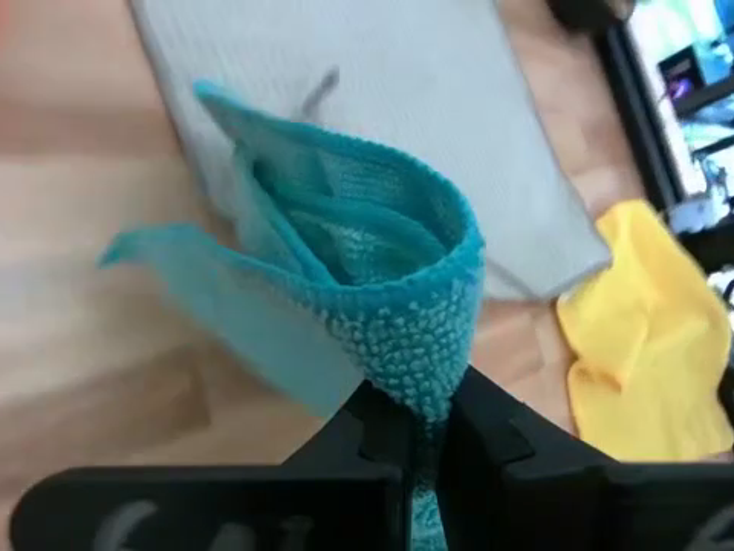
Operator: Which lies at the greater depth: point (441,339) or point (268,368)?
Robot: point (268,368)
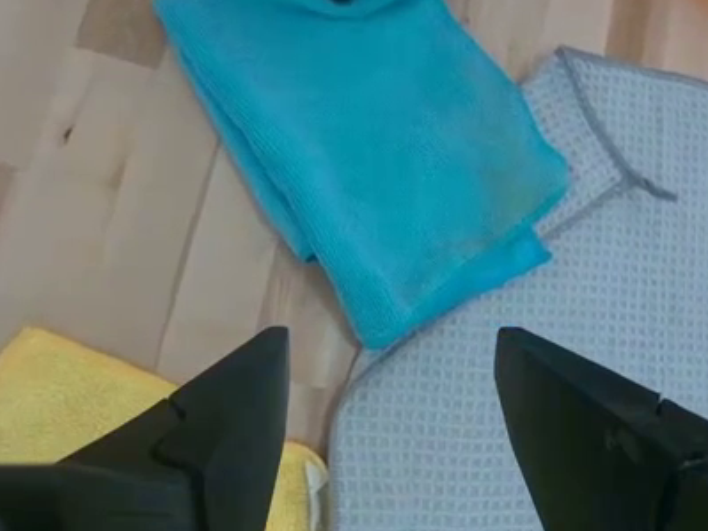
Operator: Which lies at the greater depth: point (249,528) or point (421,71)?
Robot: point (421,71)
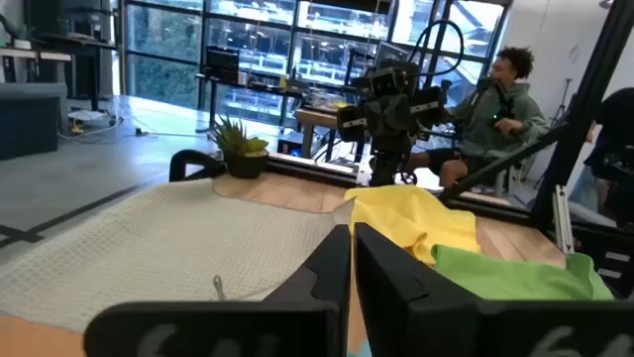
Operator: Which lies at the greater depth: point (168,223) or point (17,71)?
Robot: point (17,71)
